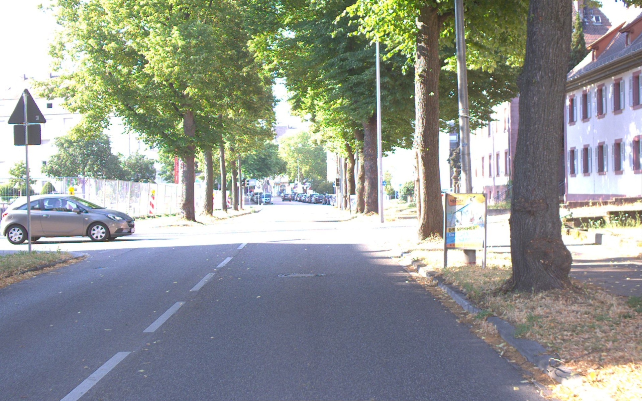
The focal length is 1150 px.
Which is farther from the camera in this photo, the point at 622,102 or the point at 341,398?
the point at 622,102

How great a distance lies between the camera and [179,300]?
15073 mm

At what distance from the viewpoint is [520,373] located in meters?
9.12

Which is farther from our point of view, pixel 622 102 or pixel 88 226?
pixel 622 102

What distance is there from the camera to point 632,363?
28.5 feet

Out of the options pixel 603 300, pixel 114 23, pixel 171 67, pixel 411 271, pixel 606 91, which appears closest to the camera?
pixel 603 300

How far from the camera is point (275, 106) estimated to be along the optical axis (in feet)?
258

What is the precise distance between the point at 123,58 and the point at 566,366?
142 ft

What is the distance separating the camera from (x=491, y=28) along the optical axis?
25.1 metres

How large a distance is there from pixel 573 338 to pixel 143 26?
1608 inches

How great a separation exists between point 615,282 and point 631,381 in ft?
25.4

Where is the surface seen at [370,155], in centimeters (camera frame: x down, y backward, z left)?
(-210, -5925, -267)

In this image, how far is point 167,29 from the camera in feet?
155

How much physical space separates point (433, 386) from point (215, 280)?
378 inches

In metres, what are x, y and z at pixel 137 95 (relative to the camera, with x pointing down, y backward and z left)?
(-4.57, -52.29, 8.28)

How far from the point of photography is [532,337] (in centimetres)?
1024

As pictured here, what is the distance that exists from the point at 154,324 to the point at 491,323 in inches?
145

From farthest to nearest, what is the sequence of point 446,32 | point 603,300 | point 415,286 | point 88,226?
point 88,226 > point 446,32 > point 415,286 > point 603,300

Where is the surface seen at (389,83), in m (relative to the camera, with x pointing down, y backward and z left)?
(-4.31, -44.08, -2.70)

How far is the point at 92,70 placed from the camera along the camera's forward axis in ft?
178

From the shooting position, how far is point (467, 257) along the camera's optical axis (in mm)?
20619

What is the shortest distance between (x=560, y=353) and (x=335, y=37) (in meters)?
39.6

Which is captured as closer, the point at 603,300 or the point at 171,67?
the point at 603,300
